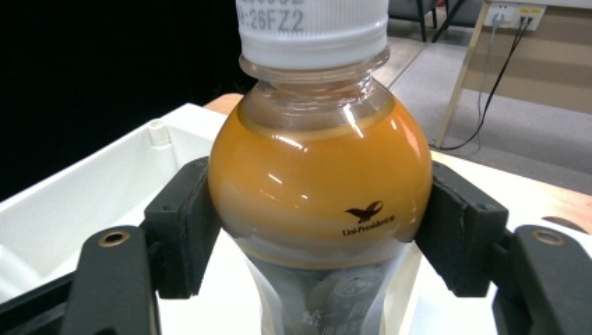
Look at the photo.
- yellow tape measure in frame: No
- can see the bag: No
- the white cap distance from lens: 0.059 meters
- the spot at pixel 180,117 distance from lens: 0.497 meters
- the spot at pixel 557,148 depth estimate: 1.554 meters
